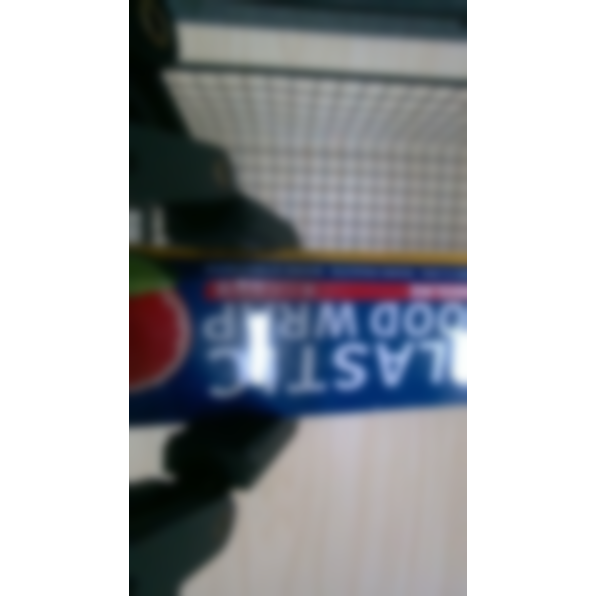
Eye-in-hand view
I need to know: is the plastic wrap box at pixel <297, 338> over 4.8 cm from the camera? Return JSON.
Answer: {"result": true}
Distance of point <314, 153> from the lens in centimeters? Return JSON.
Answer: {"result_cm": 23.3}
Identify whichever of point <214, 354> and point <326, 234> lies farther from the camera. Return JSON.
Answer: {"result": "point <326, 234>"}
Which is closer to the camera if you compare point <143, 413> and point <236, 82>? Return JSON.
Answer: {"result": "point <143, 413>"}
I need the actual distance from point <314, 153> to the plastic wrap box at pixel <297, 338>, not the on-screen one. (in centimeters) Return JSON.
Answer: {"result_cm": 19.6}
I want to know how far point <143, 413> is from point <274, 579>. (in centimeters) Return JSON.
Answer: {"result_cm": 29.8}
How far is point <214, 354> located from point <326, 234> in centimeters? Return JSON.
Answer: {"result_cm": 18.1}
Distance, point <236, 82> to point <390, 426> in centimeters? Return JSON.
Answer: {"result_cm": 29.8}
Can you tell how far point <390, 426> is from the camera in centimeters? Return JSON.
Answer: {"result_cm": 25.8}
